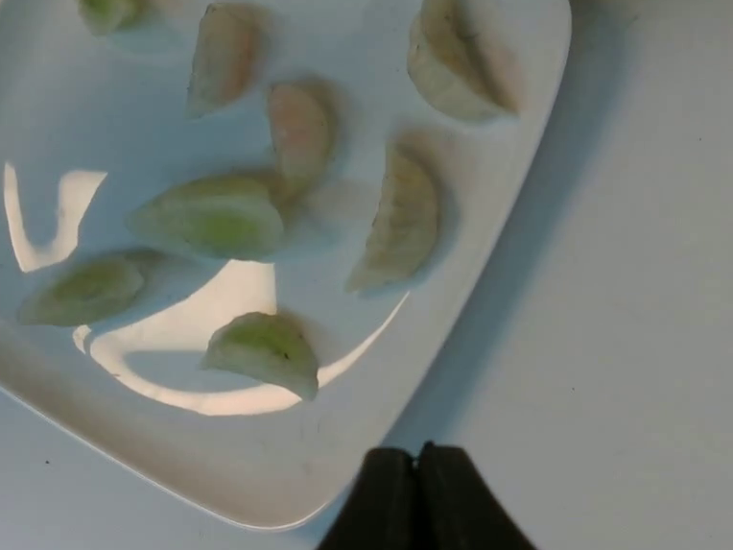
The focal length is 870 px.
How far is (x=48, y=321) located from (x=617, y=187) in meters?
0.228

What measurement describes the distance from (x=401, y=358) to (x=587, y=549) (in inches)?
3.62

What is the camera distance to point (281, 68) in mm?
348

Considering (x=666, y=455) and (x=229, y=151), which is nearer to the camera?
(x=666, y=455)

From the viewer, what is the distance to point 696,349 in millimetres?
296

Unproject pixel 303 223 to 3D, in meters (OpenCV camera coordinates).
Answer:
(-0.024, -0.020, 0.336)

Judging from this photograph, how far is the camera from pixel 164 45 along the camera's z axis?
1.197 feet

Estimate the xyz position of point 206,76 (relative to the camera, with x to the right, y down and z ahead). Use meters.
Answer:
(-0.063, -0.079, 0.348)

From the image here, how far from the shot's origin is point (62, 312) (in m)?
0.352

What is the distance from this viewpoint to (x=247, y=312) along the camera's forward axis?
13.32 inches

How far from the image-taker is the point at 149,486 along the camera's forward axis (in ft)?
1.138

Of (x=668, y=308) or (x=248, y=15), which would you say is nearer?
(x=668, y=308)

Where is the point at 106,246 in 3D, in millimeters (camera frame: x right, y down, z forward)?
(-106, -12, 361)

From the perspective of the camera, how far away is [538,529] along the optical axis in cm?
30.1

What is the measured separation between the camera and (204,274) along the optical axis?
0.346 meters

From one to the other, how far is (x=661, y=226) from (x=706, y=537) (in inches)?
4.18

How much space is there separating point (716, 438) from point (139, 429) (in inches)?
8.44

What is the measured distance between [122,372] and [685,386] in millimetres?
214

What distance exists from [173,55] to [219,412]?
0.148 metres

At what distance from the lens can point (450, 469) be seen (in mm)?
105

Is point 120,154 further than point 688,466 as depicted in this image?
Yes
